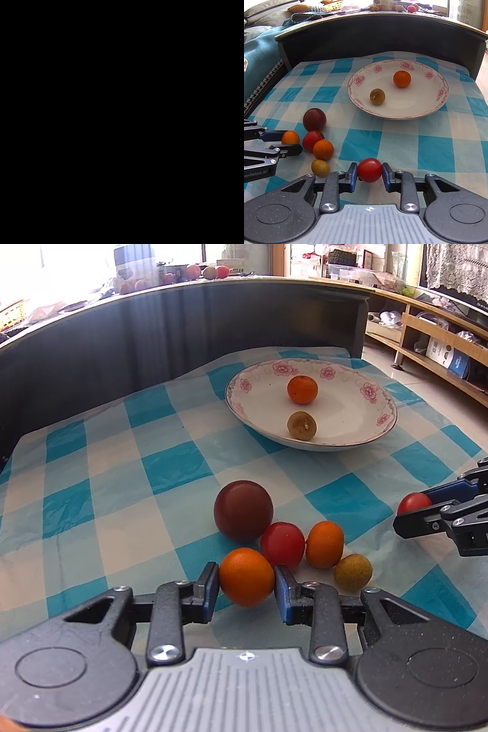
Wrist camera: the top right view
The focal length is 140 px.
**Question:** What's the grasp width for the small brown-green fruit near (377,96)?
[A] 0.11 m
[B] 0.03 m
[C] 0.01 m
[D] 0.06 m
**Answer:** [B] 0.03 m

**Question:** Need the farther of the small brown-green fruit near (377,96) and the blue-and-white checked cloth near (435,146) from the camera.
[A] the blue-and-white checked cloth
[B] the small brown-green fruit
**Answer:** [B] the small brown-green fruit

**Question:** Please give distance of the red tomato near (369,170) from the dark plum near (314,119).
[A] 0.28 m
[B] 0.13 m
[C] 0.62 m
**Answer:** [B] 0.13 m

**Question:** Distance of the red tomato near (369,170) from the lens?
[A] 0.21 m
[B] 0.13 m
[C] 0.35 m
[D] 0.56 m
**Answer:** [B] 0.13 m

